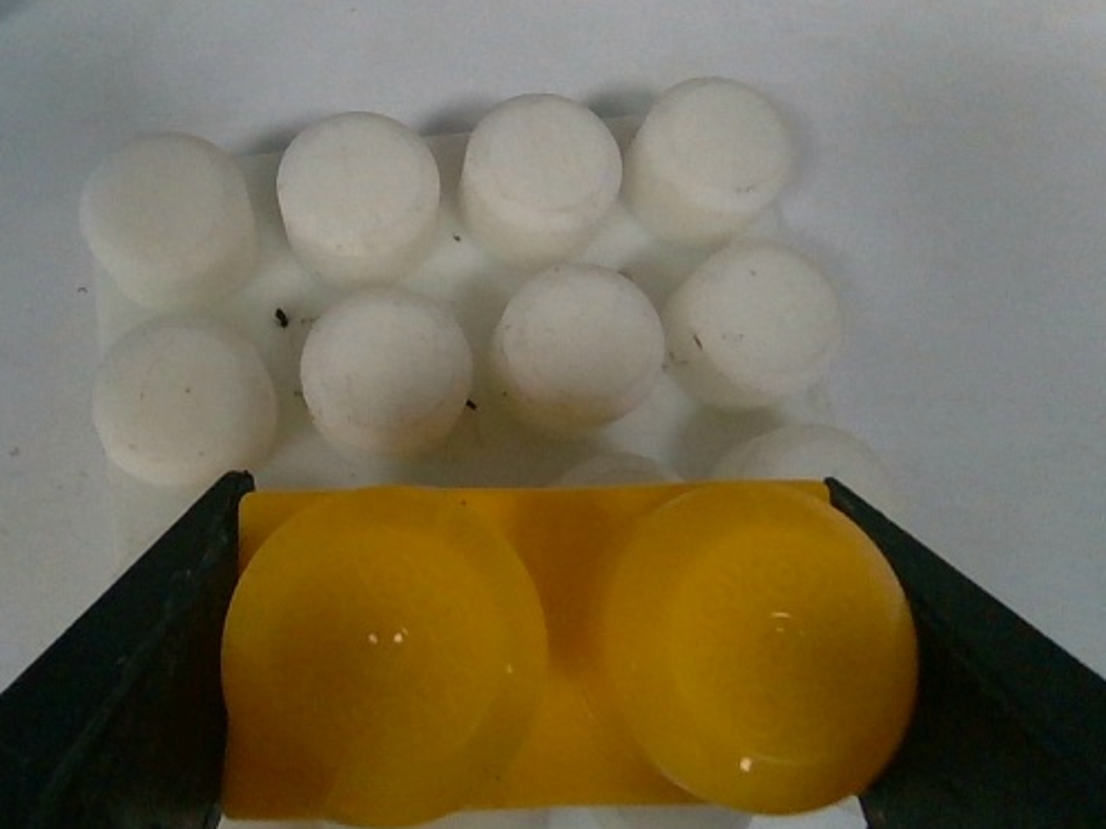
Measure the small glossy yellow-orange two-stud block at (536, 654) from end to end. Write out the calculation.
Actual span: about 5.6 cm
Opposite edges: (224, 659), (915, 649)
Span in pixels = sqrt((915 - 224)^2 + (659 - 649)^2) = 691 px
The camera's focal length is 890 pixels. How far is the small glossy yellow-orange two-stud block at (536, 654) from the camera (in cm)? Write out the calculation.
Distance from the camera = focal length * actual span / span in pixels = 890 * 5.6 / 691 = 7.2 cm
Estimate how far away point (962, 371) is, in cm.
17.4
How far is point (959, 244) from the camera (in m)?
0.18
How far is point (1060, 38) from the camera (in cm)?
20.2
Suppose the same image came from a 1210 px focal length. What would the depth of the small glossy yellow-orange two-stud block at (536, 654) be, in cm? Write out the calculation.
Distance from the camera = focal length * actual span / span in pixels = 1210 * 5.6 / 691 = 9.8 cm
